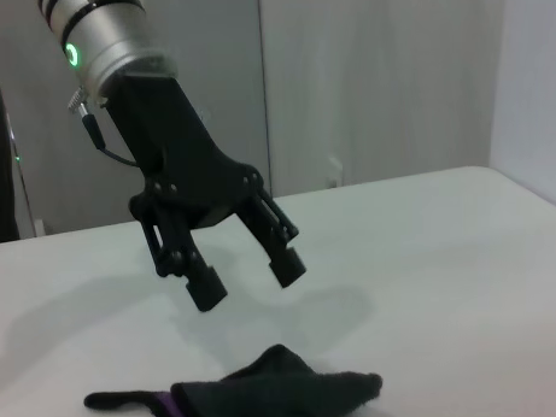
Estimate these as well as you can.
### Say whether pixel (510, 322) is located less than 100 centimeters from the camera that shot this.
yes

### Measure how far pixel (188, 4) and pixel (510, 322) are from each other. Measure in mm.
~1456 millimeters

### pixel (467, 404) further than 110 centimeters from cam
no

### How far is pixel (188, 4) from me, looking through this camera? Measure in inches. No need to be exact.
~72 inches

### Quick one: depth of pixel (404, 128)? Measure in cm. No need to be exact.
~134 centimeters

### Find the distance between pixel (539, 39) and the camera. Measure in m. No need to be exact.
~0.73 meters

